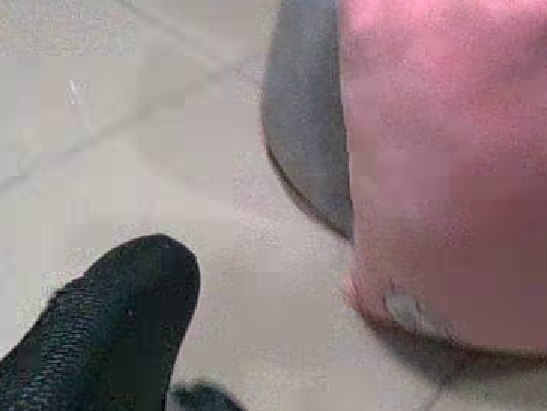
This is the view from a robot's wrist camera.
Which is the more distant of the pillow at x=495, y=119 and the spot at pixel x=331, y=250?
the spot at pixel x=331, y=250
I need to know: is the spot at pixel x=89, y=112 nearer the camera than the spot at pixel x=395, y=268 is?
nope
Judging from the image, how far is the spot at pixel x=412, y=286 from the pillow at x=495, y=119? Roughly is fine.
191 mm
